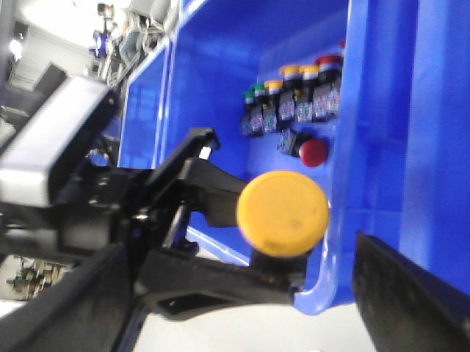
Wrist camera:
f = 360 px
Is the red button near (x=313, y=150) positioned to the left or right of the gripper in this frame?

right

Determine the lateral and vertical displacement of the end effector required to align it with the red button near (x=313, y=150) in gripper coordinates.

9.9 centimetres to the right and 7.2 centimetres down

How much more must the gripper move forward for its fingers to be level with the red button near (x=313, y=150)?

around 34.6 centimetres

